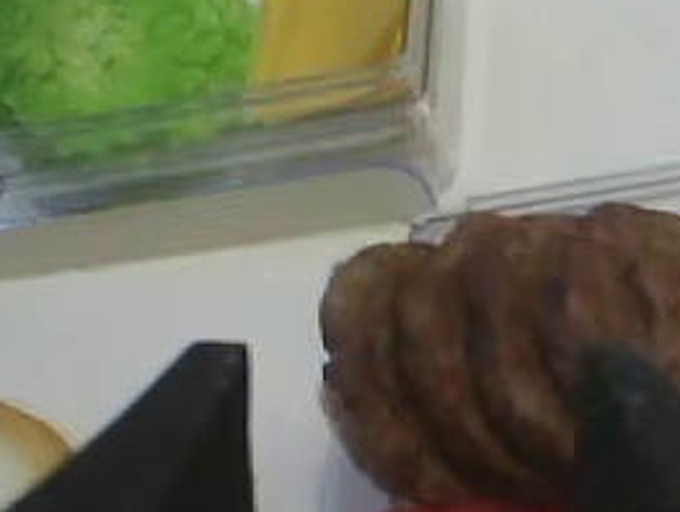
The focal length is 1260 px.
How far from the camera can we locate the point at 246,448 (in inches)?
4.57

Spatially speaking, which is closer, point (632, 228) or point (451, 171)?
point (632, 228)

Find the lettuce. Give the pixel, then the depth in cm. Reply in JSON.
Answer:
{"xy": [102, 37], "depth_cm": 54.7}

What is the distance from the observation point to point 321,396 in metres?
0.36

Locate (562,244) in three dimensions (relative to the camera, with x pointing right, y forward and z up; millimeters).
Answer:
(67, 378, 3)

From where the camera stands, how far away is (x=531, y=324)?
36.5 centimetres

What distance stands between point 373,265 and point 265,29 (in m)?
0.18

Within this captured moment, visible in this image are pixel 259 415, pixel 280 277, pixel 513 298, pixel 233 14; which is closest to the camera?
pixel 513 298

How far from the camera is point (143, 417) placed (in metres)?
0.10

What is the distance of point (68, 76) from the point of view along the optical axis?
528mm

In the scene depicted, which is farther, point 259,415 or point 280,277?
point 280,277

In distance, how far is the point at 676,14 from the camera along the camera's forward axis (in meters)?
0.50

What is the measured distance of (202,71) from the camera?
0.54 meters

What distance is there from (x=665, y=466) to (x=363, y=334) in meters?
0.28

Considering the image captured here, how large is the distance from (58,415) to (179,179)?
3.97 inches

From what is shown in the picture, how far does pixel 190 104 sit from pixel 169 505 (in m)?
0.39

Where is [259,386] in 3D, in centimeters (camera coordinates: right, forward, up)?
(-2.9, 46.7, -4.7)

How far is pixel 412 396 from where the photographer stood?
0.37 meters
